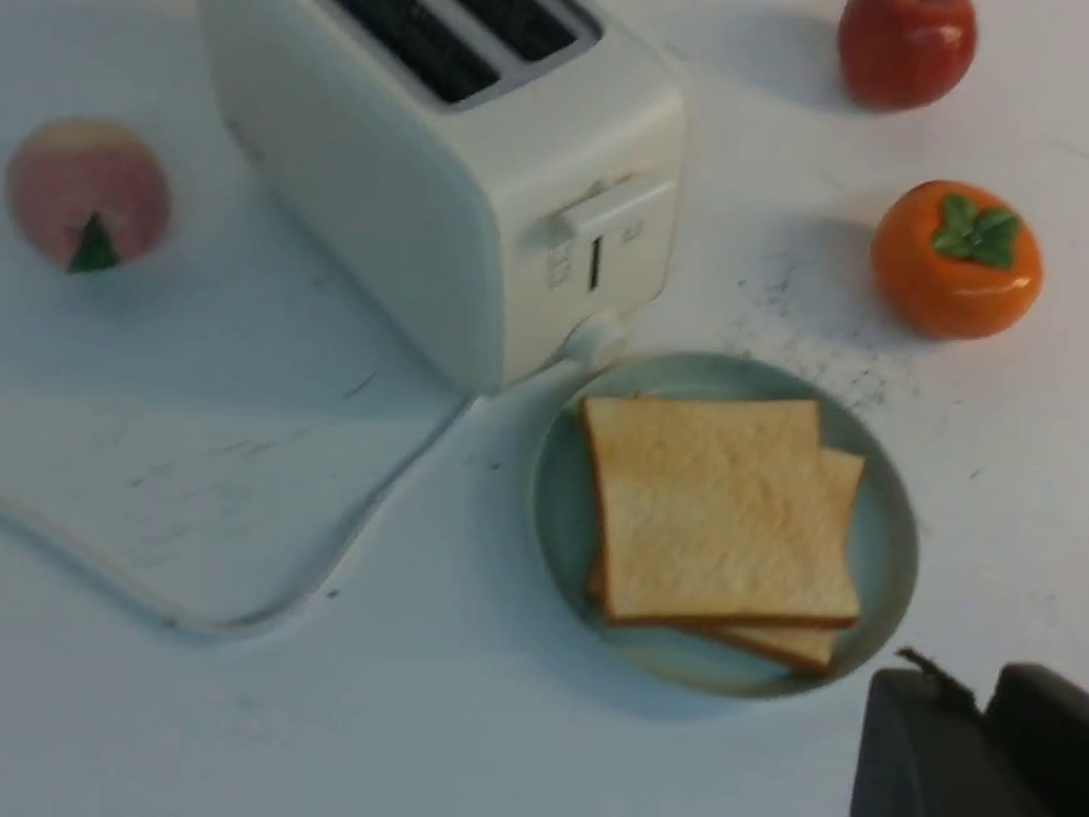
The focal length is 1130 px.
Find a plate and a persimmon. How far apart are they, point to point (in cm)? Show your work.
Plate: pixel (678, 657), depth ≈ 48.7 cm
Persimmon: pixel (955, 257), depth ≈ 55.5 cm
Gap across the image ≈ 23.5 cm
Depth gap = 55.5 - 48.7 = 6.8 cm
Total distance = sqrt(gap across the image^2 + depth gap^2) = sqrt(23.5^2 + 6.8^2) = 24.5 cm
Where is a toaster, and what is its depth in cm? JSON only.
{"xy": [456, 129], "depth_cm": 41.7}
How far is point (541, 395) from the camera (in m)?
0.549
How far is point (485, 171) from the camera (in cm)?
41.2
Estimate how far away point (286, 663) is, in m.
0.474
